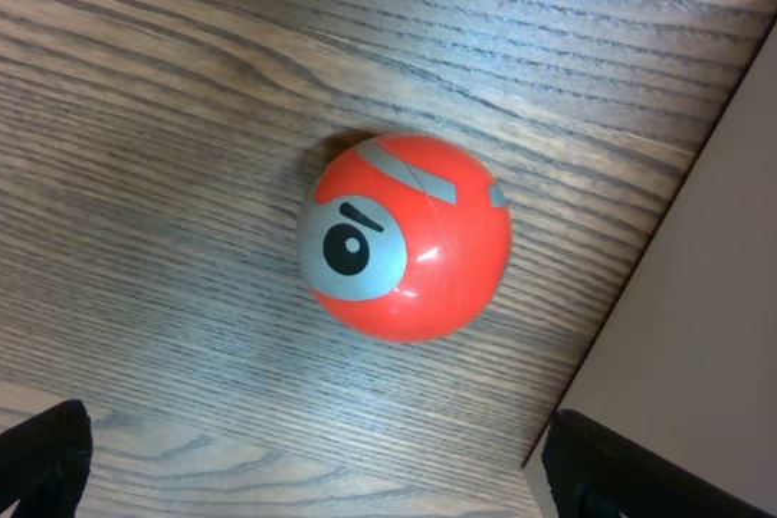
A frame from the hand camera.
Prompt: how far sideways is the orange toy near (403, 223) from the tool tip
Tell me briefly.
Response: Estimate: 20 millimeters right.

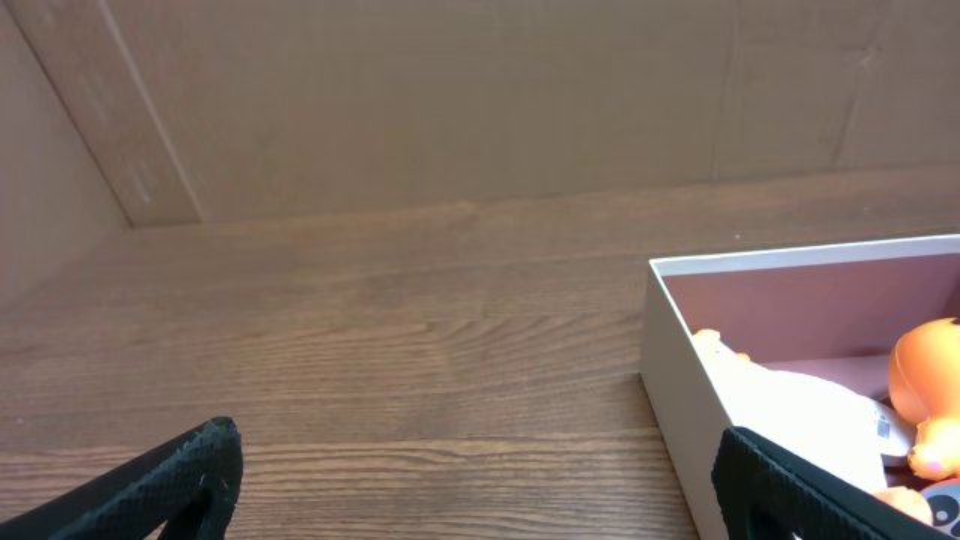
Prompt: how far sideways is the orange toy near (924, 357) from the tool tip
Tell me briefly.
Response: Estimate: 227 millimeters right.

